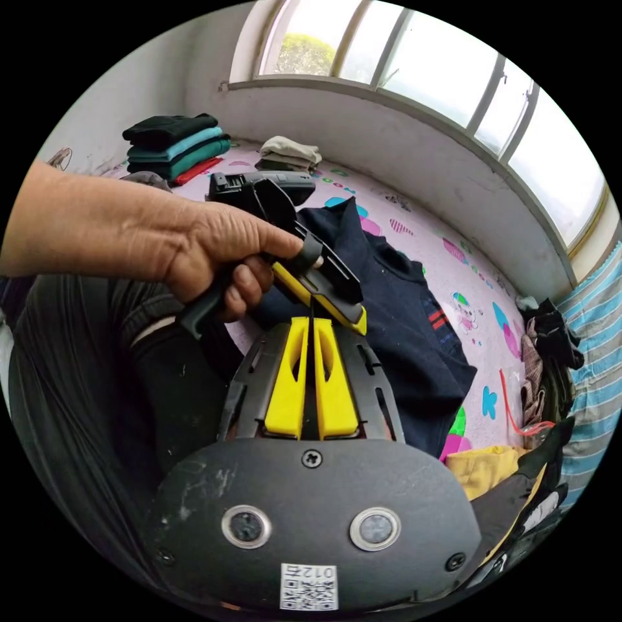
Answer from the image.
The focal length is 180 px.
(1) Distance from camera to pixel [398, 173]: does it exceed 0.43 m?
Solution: yep
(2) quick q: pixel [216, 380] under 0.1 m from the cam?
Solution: nope
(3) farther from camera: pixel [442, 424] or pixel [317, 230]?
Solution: pixel [317, 230]
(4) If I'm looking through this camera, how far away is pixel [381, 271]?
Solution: 0.415 m
